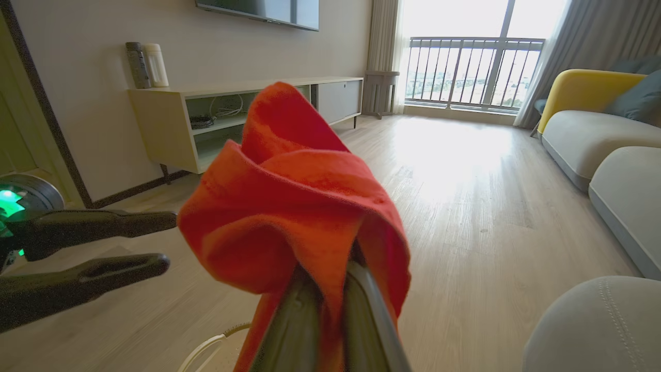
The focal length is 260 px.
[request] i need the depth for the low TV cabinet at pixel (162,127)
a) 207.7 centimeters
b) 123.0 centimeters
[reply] b
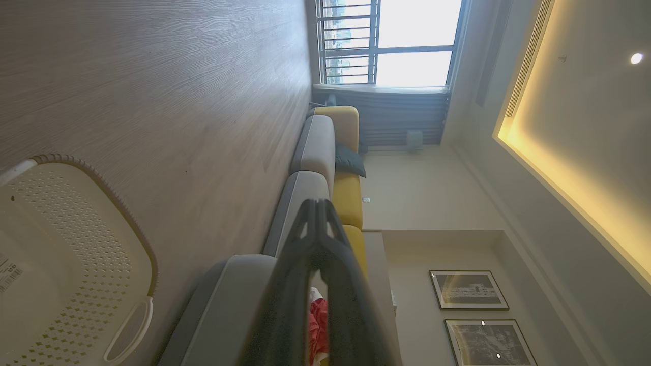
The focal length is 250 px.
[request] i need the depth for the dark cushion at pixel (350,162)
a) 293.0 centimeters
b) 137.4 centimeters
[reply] a
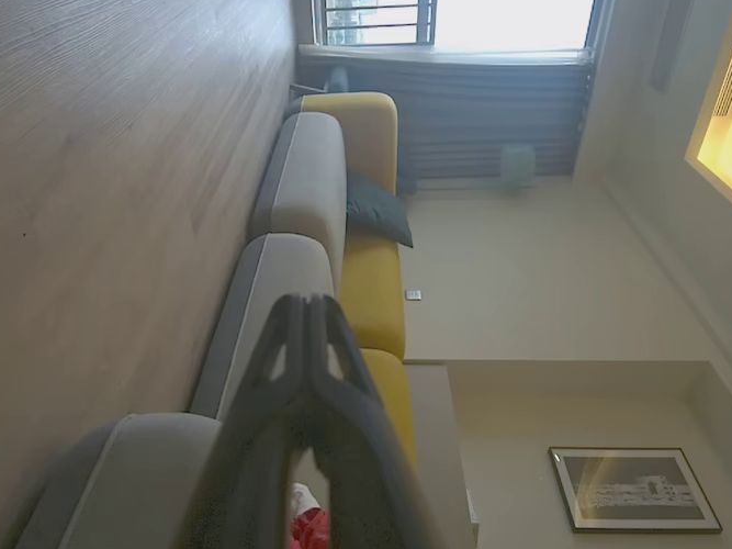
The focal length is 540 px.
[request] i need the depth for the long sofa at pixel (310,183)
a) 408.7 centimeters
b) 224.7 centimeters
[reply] b
